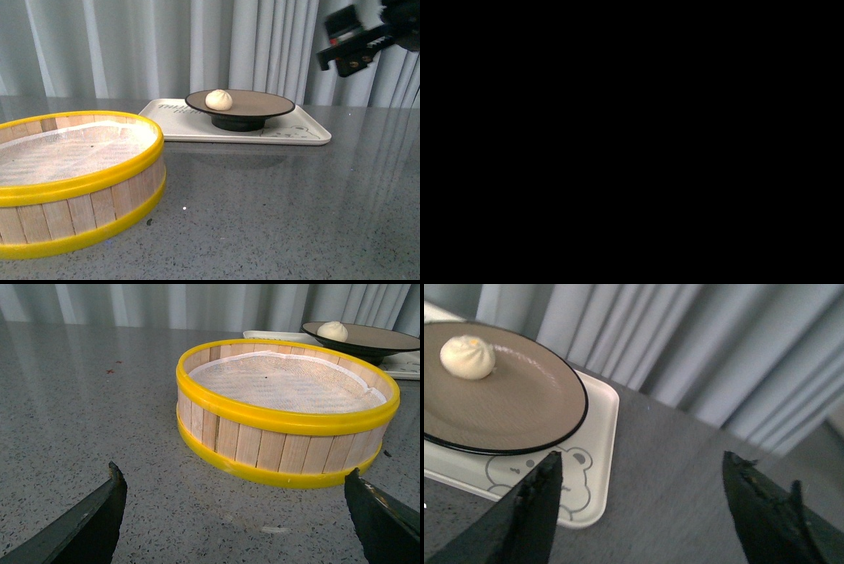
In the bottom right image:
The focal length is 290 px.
range to the plate at <520, 406> from gripper tips	0.275 meters.
required lateral move for the tray at <600, 435>	Left.
forward reach from the jaw tips to the tray at <600, 435>	0.245 meters.
L/R of the bun at <468, 358> w.r.t. gripper	Left.
the bun at <468, 358> offset from the gripper tips along pointing direction	0.219 meters.
